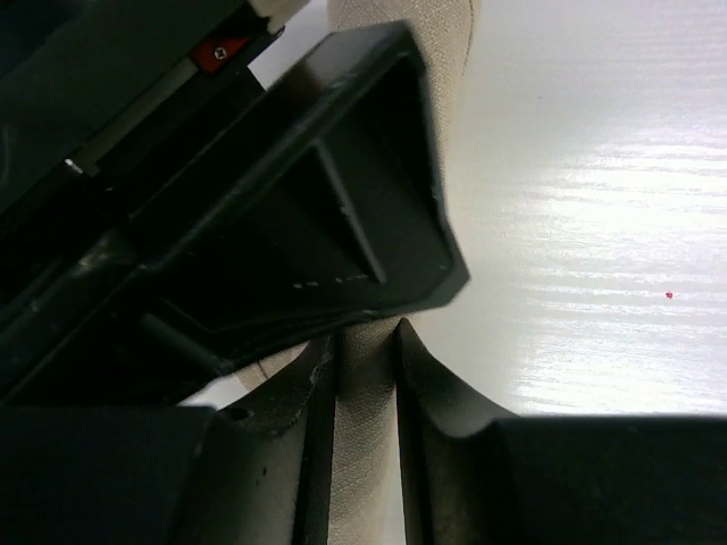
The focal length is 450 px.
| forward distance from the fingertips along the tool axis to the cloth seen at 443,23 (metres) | 0.06 |
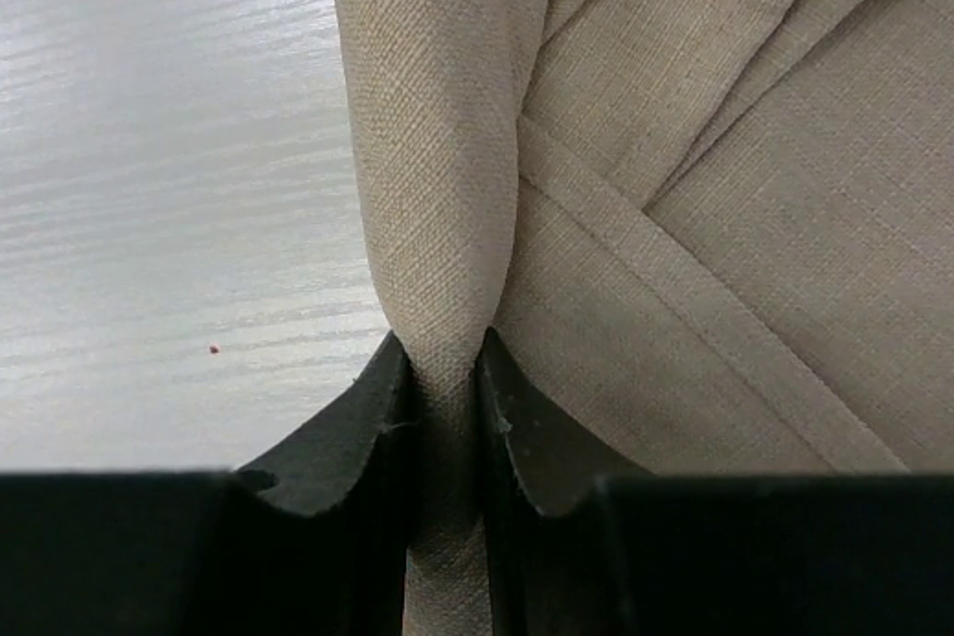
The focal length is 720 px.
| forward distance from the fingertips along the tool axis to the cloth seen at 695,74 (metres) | 0.04 |
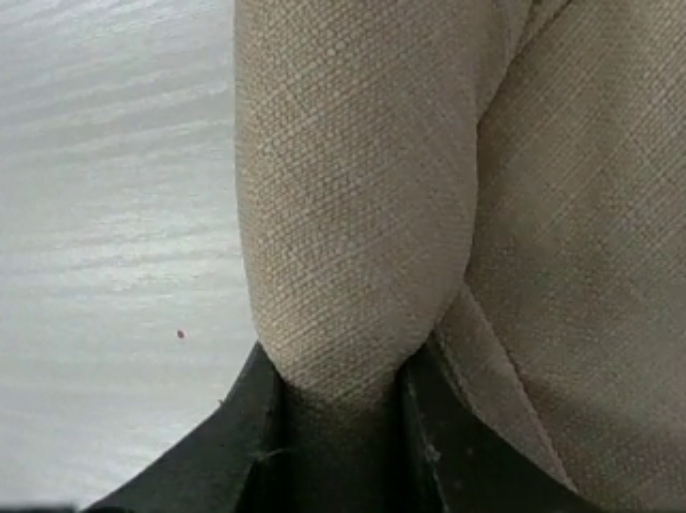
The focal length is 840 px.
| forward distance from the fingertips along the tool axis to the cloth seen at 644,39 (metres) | 0.02 |
